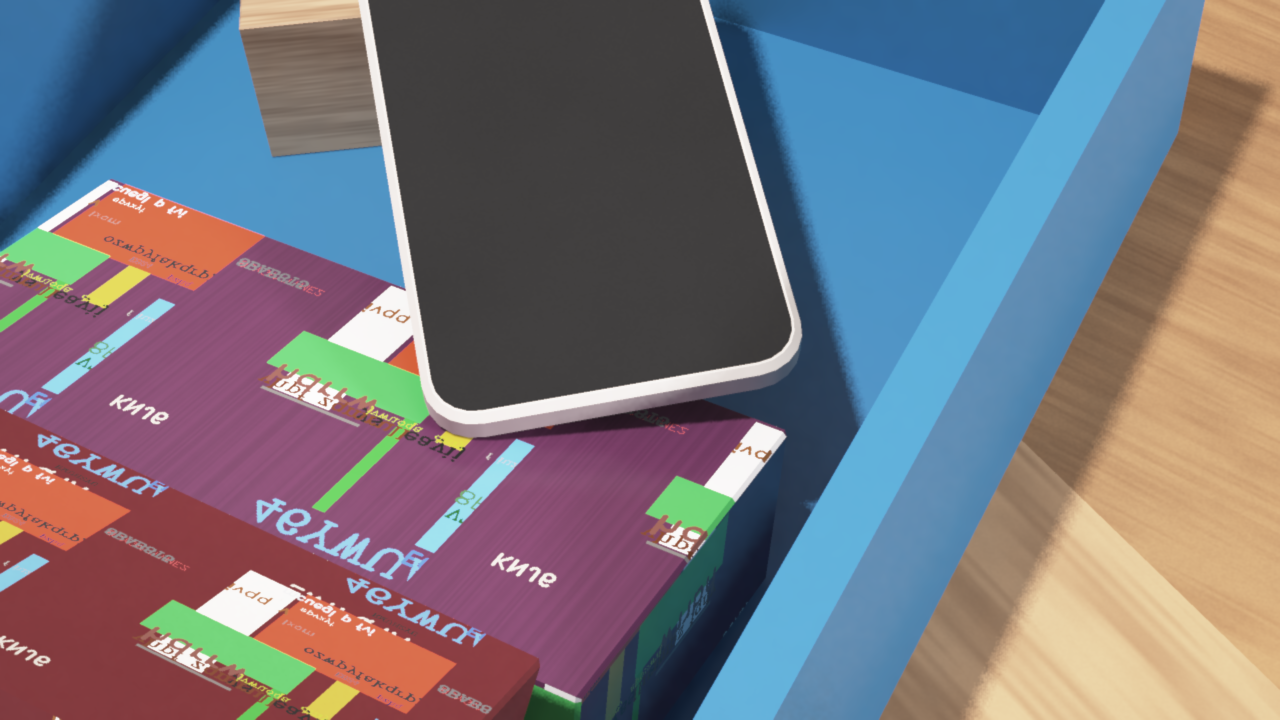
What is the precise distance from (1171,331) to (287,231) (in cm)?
21.1

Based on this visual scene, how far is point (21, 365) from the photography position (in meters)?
0.403

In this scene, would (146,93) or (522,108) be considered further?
(146,93)

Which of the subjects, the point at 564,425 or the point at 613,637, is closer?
the point at 613,637

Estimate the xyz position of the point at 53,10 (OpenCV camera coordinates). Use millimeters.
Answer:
(-142, -85, 497)

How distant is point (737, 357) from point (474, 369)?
0.051m

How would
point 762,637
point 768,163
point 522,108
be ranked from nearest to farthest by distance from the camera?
point 762,637 → point 522,108 → point 768,163

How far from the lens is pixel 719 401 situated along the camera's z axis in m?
0.458

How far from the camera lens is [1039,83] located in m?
0.505

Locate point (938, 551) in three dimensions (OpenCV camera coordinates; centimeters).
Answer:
(5.9, 3.8, 40.4)

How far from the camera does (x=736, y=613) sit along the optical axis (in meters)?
0.414

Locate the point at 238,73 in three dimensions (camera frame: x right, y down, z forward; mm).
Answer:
(-105, -75, 538)

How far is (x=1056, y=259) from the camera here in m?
0.415

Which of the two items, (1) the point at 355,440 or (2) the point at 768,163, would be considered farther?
(2) the point at 768,163

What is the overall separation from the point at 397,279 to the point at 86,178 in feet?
0.295

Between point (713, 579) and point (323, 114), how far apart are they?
0.181 meters

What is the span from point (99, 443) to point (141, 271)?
0.189ft

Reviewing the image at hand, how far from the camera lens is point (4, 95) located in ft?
1.611

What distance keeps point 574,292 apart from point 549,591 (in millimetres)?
68

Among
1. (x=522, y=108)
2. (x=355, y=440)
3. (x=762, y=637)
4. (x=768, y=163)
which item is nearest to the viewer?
(x=762, y=637)

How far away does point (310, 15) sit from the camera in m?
0.486

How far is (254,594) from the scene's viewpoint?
1.044ft

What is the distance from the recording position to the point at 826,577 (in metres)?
0.340
